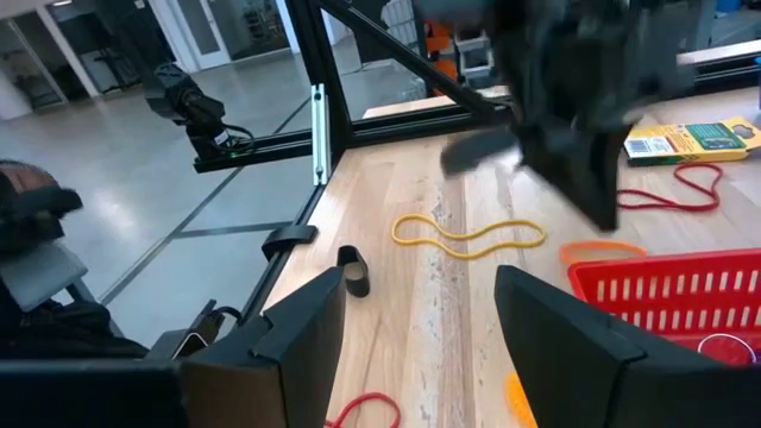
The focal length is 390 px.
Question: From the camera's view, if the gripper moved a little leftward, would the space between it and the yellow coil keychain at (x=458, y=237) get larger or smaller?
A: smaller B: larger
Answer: B

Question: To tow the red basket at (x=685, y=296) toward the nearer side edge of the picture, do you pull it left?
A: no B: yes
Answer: A

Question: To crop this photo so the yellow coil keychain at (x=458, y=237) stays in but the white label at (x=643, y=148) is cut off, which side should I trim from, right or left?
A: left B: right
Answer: B

